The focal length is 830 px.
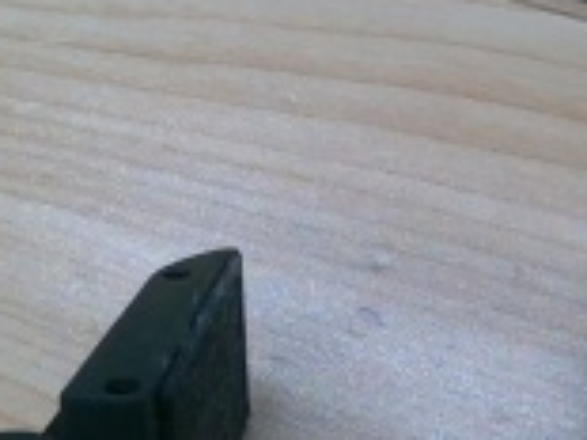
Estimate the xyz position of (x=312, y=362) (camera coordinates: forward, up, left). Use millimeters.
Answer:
(110, -19, -3)

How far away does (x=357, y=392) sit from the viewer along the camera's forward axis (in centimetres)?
10.7

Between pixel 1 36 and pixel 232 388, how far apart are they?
3.52 inches

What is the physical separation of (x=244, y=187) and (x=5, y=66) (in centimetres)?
4.9

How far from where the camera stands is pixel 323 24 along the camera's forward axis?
145mm

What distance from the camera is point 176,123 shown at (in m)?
0.135

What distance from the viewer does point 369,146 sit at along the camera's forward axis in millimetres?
129

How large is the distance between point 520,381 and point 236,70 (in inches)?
2.76

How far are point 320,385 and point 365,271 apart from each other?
0.018m

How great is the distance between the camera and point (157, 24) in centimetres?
14.9

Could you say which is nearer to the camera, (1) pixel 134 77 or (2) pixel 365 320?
(2) pixel 365 320

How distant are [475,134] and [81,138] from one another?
2.44 inches

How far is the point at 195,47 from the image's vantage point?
14.5 centimetres

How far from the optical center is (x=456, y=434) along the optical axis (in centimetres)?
10.2

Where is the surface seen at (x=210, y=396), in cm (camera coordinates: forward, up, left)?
(7.9, -1.7, 0.8)

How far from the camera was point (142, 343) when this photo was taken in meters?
0.073

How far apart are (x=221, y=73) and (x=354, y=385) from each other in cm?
6.0

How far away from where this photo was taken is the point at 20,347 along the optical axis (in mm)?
116

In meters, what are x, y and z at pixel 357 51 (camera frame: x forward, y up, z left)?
(0.141, 0.028, -0.011)
